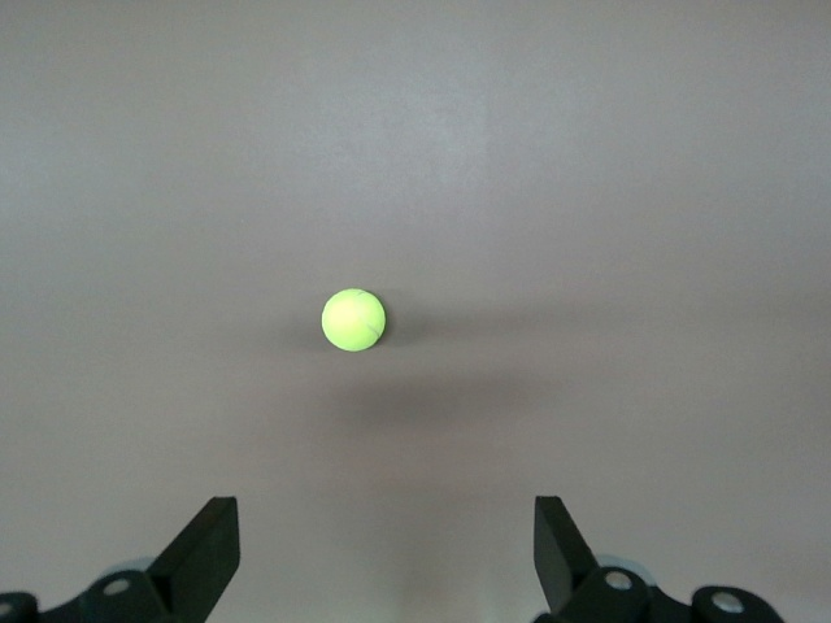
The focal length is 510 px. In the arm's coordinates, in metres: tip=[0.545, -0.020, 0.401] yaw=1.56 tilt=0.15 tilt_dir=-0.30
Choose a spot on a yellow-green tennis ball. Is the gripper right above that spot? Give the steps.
Yellow-green tennis ball: pixel (353, 312)
Going straight down, the gripper lands at: (425, 291)
Offset right in the image ≈ -0.070 m
Offset up in the image ≈ -0.012 m
Image right, in the arm's axes = (cos(yaw), sin(yaw)) = (cos(1.56), sin(1.56)) = (0.011, 1.000)
Image up, in the arm's axes = (-sin(yaw), cos(yaw)) = (-1.000, 0.011)
Move = offset right * image right + offset up * image up = -0.070 * (0.011, 1.000) + (-0.012) * (-1.000, 0.011) = (0.011, -0.070) m
New position = tip + move = (0.545, -0.020) + (0.011, -0.070) = (0.556, -0.090) m
Length of the move = sqrt(0.011^2 + (-0.070)^2) = 0.071 m
Lined up (within 0.02 m)? 0.071 >= 0.02, so no
